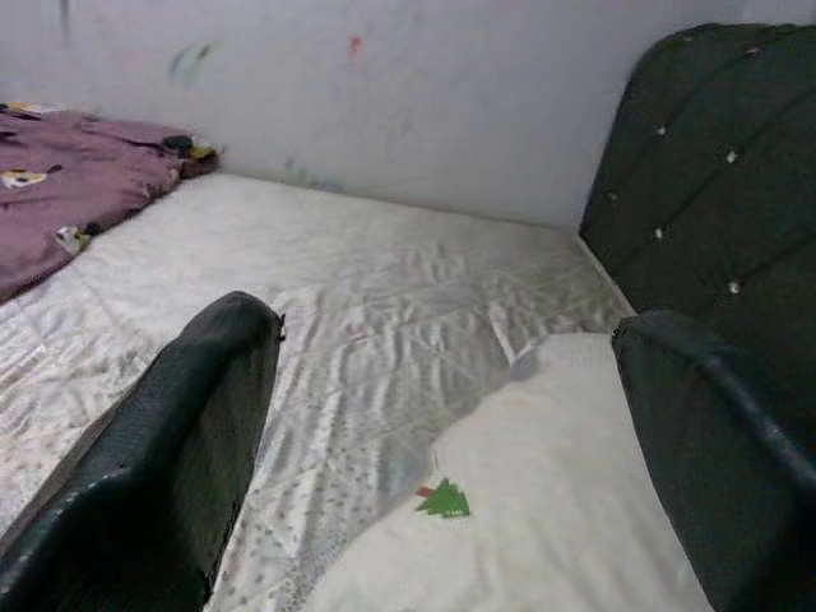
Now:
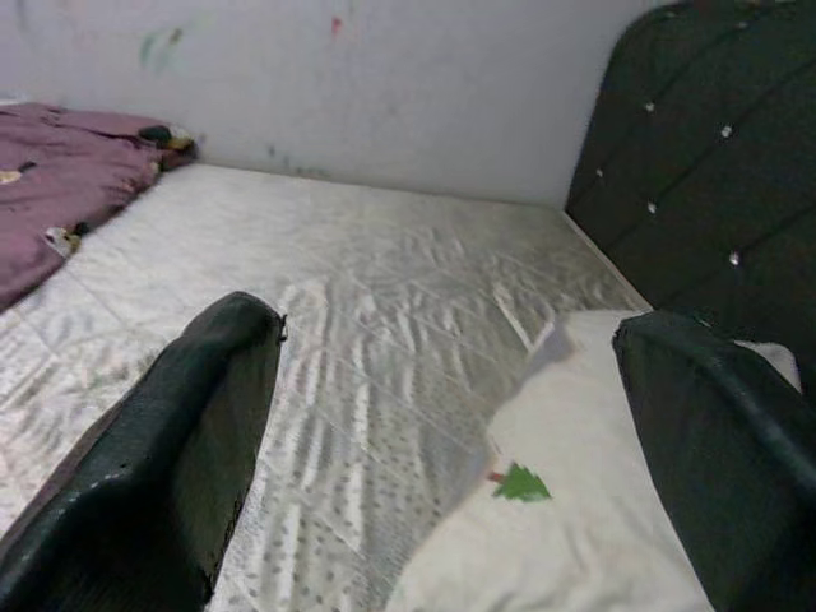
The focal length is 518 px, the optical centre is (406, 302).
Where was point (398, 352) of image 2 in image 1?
[377, 364]
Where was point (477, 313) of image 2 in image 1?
[466, 330]
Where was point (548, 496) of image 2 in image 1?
[468, 514]
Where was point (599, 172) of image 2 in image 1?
[613, 196]
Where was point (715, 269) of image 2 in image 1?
[716, 297]
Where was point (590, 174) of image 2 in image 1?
[604, 197]
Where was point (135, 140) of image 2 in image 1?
[159, 149]
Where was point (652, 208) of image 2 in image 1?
[659, 233]
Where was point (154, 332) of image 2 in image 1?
[142, 329]
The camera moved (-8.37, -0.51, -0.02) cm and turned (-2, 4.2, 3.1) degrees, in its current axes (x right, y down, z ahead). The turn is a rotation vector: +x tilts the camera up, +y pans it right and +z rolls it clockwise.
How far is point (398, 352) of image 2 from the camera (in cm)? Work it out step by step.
Match in image 1: (377, 364)
Lens distortion: small
Without the rotation = (377, 364) rotated by (2, -4.2, -3.1) degrees = (342, 349)
Shift in x = 342 − 398 = -56 px
Pixels from centre = 342 − 406 = -64 px
Depth = (focal length × move right − pixels from centre × move ahead) / shift = (518 × (-8.37) − (-64) × (-0.02)) / (-56) = (-4335.66 − 1.28) / (-56) = -4336.94 / (-56) = 77.4 cm
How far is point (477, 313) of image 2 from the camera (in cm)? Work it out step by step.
Match in image 1: (466, 330)
Lens distortion: small
Without the rotation = (466, 330) rotated by (2, -4.2, -3.1) degrees = (429, 310)
Shift in x = 429 − 477 = -48 px
Pixels from centre = 429 − 406 = 23 px
Depth = (focal length × move right − pixels from centre × move ahead) / shift = (518 × (-8.37) − 23 × (-0.02)) / (-48) = (-4335.66 − (-0.46)) / (-48) = -4335.2 / (-48) = 90.3 cm
